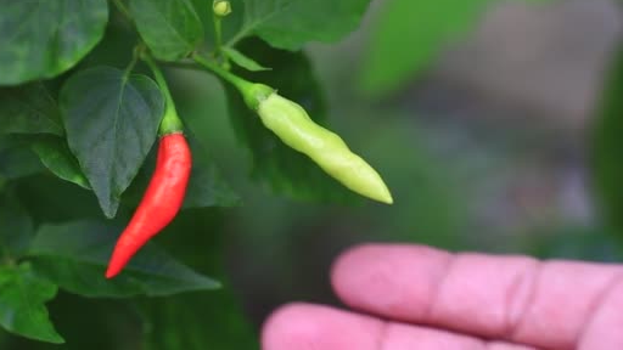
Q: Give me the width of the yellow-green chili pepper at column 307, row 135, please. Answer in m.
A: 0.007
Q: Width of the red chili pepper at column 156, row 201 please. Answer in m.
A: 0.008
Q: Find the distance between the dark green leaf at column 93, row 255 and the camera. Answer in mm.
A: 343
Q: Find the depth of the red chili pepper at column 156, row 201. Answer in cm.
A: 30.5
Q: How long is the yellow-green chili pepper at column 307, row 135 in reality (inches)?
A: 2.1
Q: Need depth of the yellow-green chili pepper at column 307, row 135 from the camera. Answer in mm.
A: 304
